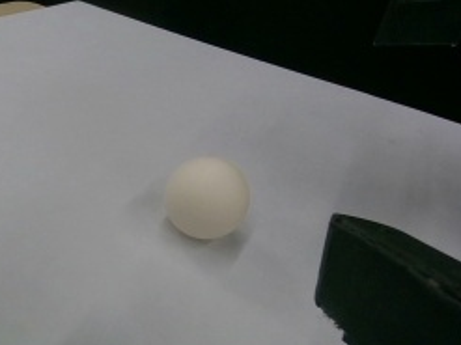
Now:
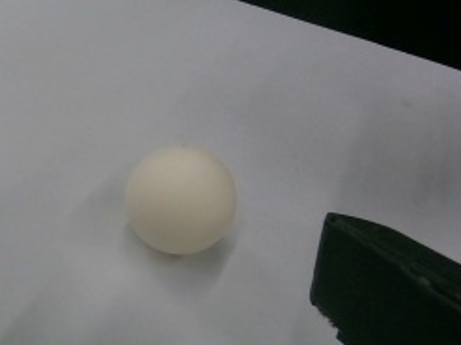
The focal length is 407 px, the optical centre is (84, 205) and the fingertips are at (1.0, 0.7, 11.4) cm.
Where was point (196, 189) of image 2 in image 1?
[221, 185]
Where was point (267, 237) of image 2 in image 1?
[276, 233]
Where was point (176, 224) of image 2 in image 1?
[205, 212]
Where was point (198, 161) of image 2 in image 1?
[222, 166]
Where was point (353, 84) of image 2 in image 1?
[348, 124]
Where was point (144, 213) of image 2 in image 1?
[180, 204]
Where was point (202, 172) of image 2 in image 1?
[225, 174]
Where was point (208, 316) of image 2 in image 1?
[229, 285]
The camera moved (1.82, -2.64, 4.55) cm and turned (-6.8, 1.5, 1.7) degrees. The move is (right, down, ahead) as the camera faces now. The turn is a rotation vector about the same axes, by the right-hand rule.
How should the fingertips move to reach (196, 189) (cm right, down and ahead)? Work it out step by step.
Same point in image 1: (221, 185)
Lens distortion: small
Corrected for the turn = (221, 185) rotated by (6.8, -1.5, -1.7) degrees = (210, 132)
Disparity in y = 132 - 189 = -57 px
Pixels from centre = 132 - 205 = -73 px
Depth = (focal length * move down - pixels from centre * move ahead) / disparity = (407 * (-2.64) - (-73) * 4.55) / (-57) = (-1074.48 - (-332.15)) / (-57) = -742.33 / (-57) = 13.0 cm
Right of the camera = (x - centre x) * depth / focal length = (196 - 84) * 13.0 / 407 = 3.6 cm
Down from the camera = (y - centre y) * depth / focal length = (189 - 205) * 13.0 / 407 = -0.5 cm
From the fingertips = (right, down, depth) - fingertips = (3.6, -0.5, 13.0) - (1.0, 0.7, 11.4) = (2.6, -1.2, 1.6) cm
Is that point where the fingertips would close? no
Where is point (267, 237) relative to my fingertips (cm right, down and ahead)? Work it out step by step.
Same point in image 1: (276, 233)
Lens distortion: small
Corrected for the turn = (276, 233) rotated by (6.8, -1.5, -1.7) degrees = (263, 179)
Disparity in y = 179 - 237 = -58 px
Pixels from centre = 179 - 205 = -26 px
Depth = (focal length * move down - pixels from centre * move ahead) / disparity = (407 * (-2.64) - (-26) * 4.55) / (-58) = (-1074.48 - (-118.3)) / (-58) = -956.18 / (-58) = 16.5 cm
Right of the camera = (x - centre x) * depth / focal length = (267 - 84) * 16.5 / 407 = 7.4 cm
Down from the camera = (y - centre y) * depth / focal length = (237 - 205) * 16.5 / 407 = 1.3 cm
From the fingertips = (right, down, depth) - fingertips = (7.4, 1.3, 16.5) - (1.0, 0.7, 11.4) = (6.4, 0.6, 5.1) cm
Is that point where the fingertips would close? no
